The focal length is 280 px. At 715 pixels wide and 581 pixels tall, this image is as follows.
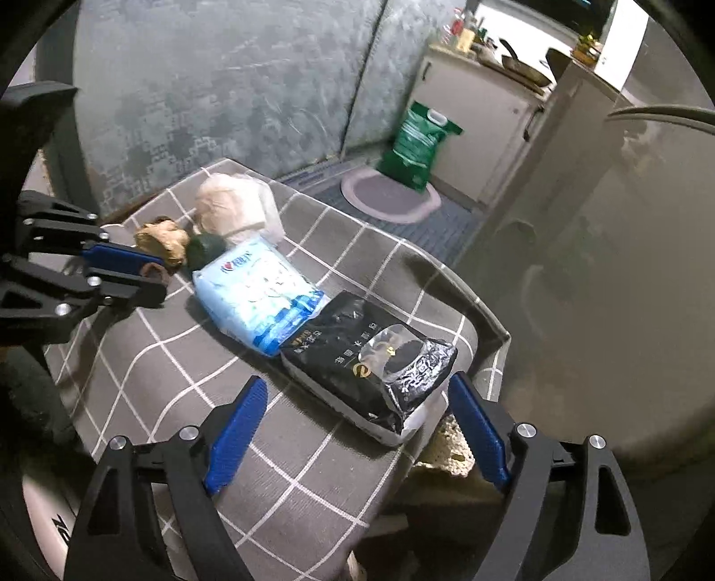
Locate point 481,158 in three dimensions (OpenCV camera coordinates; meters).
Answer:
(0.588, -0.678, 1.079)

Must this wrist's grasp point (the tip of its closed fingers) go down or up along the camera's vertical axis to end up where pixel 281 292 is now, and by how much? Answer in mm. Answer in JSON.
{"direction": "up", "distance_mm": 41}

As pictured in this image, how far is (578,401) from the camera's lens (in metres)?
0.086

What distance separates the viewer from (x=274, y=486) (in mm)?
92

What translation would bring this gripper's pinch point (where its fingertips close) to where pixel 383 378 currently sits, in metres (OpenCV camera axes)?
(0.010, -0.003, -0.014)

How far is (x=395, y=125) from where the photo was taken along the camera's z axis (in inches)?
50.74

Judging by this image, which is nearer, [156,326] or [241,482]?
[241,482]

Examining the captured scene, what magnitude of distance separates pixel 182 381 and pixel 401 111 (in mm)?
1583

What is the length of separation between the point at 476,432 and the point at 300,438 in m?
0.077

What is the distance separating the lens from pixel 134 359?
10.4cm

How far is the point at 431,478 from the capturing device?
157mm

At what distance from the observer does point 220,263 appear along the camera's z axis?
5.86 inches

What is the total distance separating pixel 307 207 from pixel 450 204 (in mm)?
1258

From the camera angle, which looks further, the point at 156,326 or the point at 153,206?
the point at 153,206

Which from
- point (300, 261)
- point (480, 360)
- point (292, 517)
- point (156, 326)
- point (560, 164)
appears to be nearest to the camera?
point (292, 517)

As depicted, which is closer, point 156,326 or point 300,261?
point 156,326

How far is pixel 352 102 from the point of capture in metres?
0.819

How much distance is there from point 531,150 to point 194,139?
26.50 inches

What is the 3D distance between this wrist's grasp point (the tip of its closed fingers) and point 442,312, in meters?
0.078

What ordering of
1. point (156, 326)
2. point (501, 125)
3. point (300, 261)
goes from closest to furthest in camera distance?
point (156, 326) → point (300, 261) → point (501, 125)

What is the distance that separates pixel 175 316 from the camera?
5.42 inches

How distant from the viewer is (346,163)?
107.2cm

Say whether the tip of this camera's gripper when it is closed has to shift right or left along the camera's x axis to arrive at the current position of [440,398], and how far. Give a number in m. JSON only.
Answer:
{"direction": "right", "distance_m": 0.045}

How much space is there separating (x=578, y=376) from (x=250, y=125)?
0.780 metres

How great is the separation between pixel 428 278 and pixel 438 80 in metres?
1.305

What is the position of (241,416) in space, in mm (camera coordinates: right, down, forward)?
(-41, 41, 85)

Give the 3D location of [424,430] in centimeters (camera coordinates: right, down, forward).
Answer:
(3.5, 6.6, 12.7)
